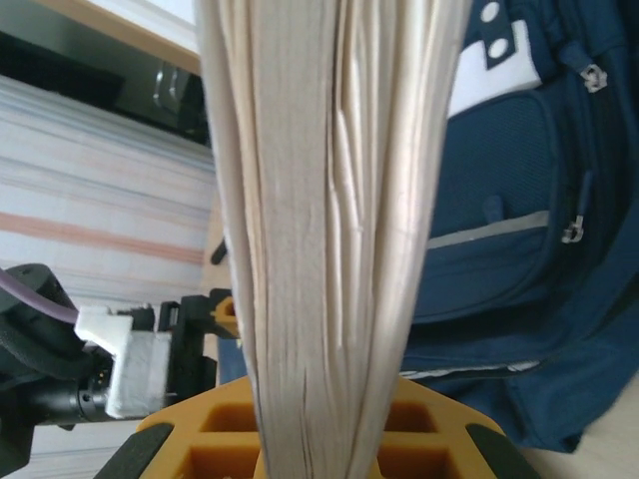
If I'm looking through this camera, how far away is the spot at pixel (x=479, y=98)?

11.7 inches

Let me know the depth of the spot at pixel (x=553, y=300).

8.4 inches

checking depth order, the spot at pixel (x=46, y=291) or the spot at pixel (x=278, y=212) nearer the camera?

the spot at pixel (x=278, y=212)

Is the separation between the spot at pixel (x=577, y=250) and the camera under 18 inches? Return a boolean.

true

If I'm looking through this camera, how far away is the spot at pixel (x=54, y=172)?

29.9 inches

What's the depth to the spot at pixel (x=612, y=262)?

7.6 inches

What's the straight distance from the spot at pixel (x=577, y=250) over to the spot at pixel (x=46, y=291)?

12.8 inches

